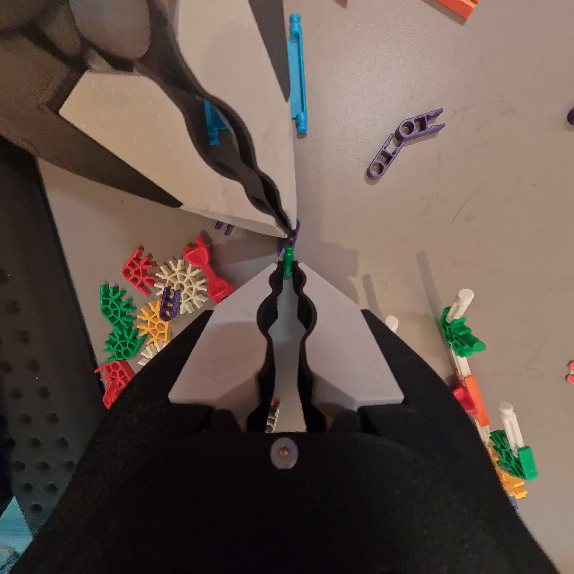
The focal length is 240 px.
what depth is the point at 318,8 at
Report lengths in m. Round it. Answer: ~0.13 meters.
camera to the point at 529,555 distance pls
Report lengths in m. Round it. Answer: ~0.04 meters.
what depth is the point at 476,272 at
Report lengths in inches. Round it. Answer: ~6 inches.
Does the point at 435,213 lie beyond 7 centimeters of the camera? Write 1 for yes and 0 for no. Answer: 1
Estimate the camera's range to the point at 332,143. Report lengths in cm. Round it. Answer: ~14 centimeters.
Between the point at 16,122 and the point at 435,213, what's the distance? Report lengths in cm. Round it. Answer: ~18 centimeters.
